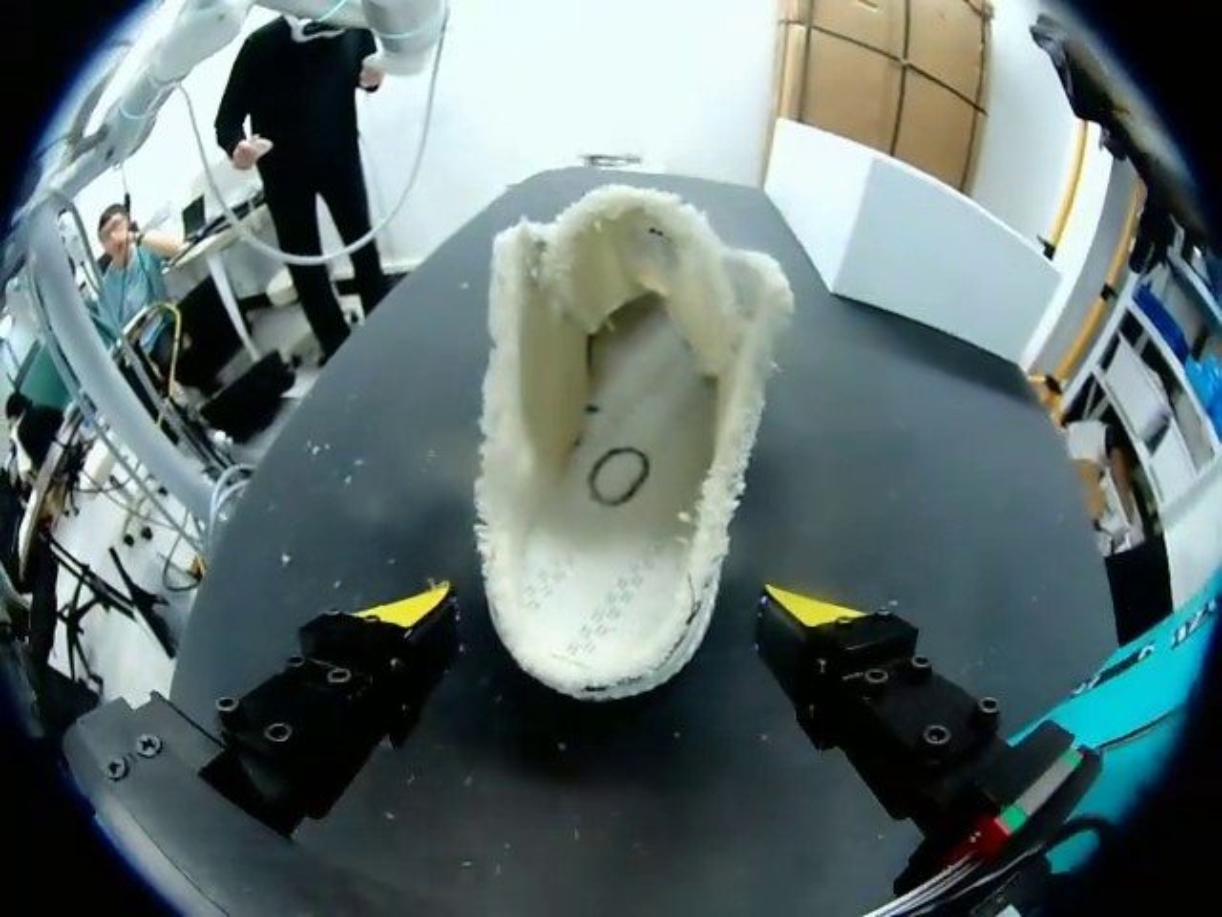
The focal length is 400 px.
The fleece-lined shoe is approximately 8.0 cm in width.
